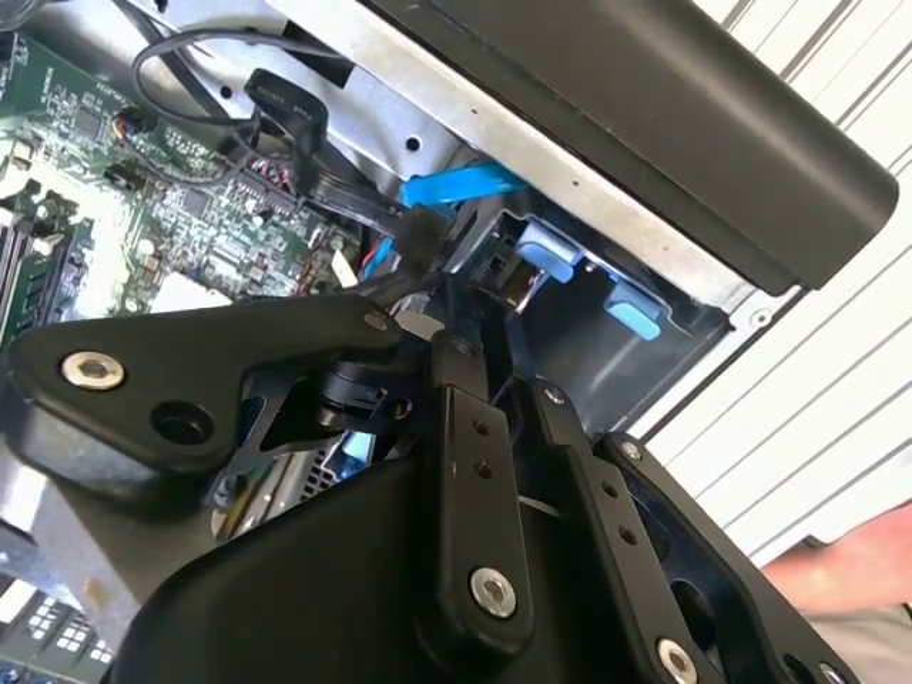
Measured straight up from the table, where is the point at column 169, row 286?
It's 1.9 cm up.
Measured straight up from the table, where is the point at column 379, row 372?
It's 20.6 cm up.
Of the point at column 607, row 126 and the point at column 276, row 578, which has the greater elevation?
The point at column 276, row 578 is higher.
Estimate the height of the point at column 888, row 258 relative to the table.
It's 0.0 cm up.
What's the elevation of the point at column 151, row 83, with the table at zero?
It's 0.0 cm up.
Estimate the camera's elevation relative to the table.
It's 29.5 cm up.
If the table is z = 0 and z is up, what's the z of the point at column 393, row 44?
Its height is 16.2 cm.
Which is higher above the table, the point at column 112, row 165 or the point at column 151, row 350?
The point at column 151, row 350 is higher.
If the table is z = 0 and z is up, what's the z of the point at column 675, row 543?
It's 22.3 cm up.
